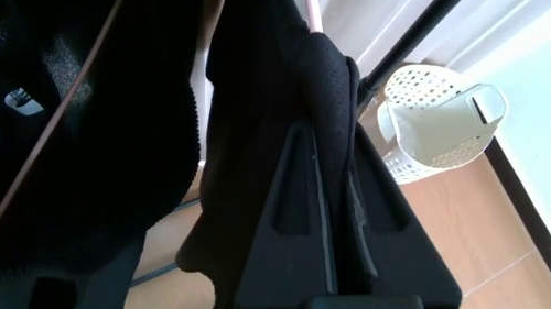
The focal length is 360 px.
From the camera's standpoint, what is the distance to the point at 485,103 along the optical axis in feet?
3.701

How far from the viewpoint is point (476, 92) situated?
1148 millimetres

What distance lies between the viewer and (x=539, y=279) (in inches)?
51.16

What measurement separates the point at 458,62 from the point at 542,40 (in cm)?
25.0

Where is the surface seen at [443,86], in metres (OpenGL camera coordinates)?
(0.586, 0.239, -1.200)

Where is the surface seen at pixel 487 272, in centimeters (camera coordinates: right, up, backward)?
(78.6, -43.8, -128.3)

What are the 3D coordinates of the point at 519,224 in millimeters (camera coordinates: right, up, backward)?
(968, -281, -1358)

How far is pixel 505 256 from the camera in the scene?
1311 millimetres

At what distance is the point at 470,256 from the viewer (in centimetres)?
129.2

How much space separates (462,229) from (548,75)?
61.6cm

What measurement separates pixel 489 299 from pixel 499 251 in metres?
0.187

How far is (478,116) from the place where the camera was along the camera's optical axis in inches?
44.59

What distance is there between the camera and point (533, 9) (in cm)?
94.3

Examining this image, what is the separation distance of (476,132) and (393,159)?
30.0 cm

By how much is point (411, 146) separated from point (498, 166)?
43.4cm

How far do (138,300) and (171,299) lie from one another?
0.090 metres

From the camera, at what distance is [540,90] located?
1.127 m

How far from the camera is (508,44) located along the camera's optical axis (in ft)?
3.728
